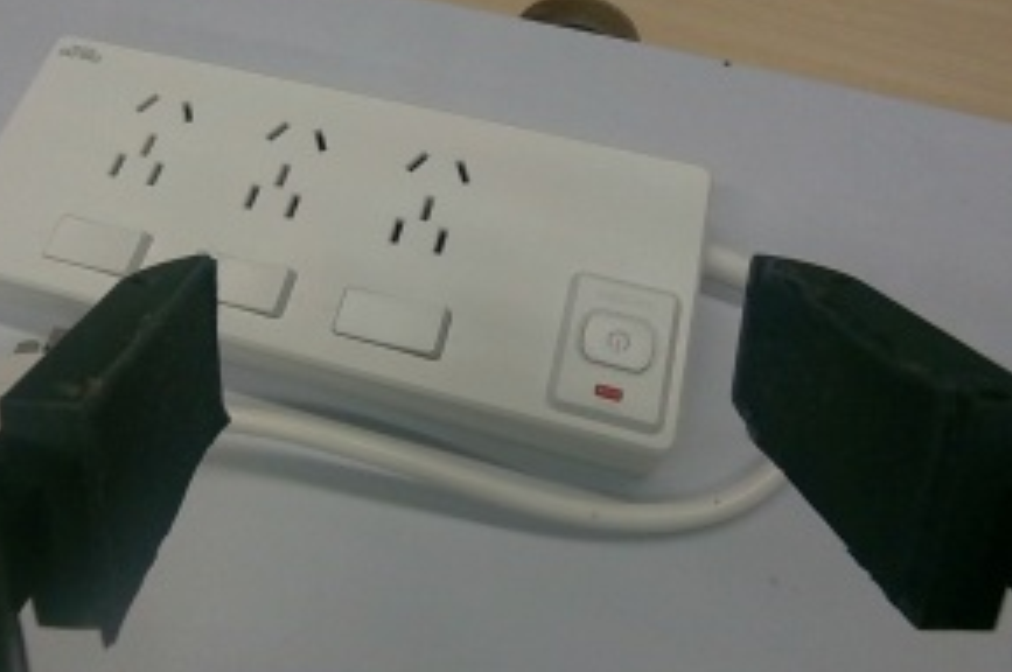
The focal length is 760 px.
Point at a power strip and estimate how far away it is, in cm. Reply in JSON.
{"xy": [456, 257], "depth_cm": 20.9}
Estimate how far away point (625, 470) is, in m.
0.20
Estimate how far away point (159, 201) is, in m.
0.22
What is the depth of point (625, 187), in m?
0.21
